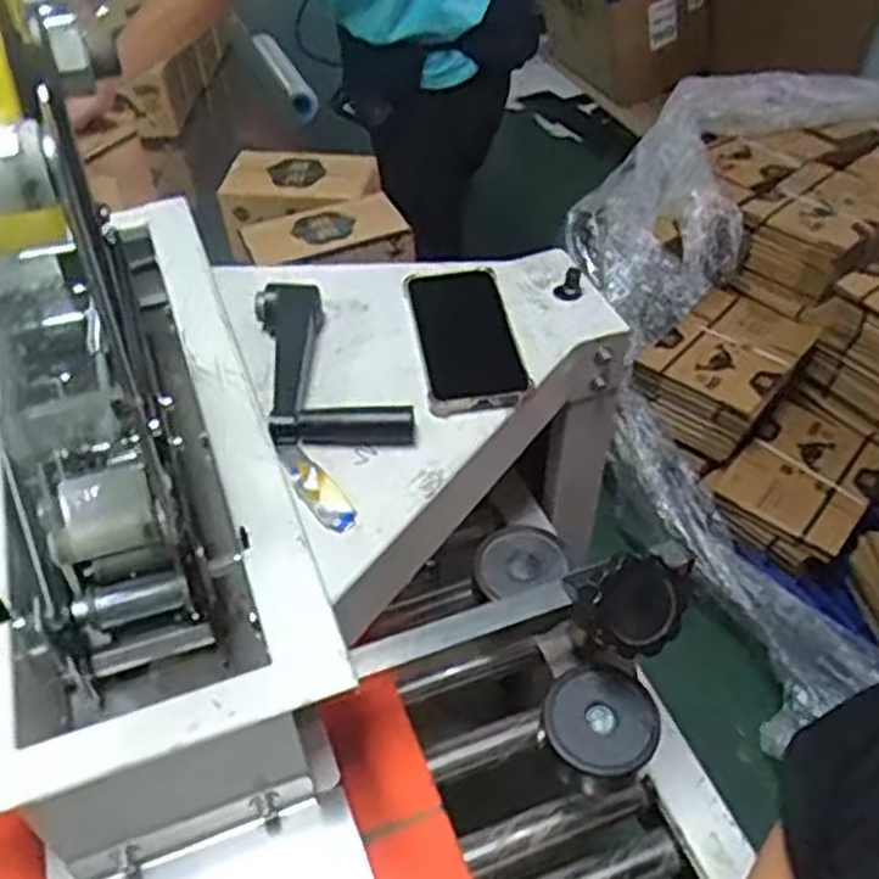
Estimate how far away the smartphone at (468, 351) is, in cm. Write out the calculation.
Edges: (455, 271), (483, 409)
Real size across the line of sight ≈ 11.2 cm
Size in the image = √((483 − 455)² + (409 − 271)²) = 141 px
Focal length ≈ 870 px
Distance = focal length × real size / size in the image = 870 × 11.2 / 141 = 69.1 cm
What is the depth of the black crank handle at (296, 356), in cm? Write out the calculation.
Edges: (315, 285), (315, 444)
Real size across the line of sight ≈ 12.1 cm
Size in the image = 444 − 285 = 159 px
Distance = focal length × real size / size in the image = 870 × 12.1 / 159 = 66.2 cm
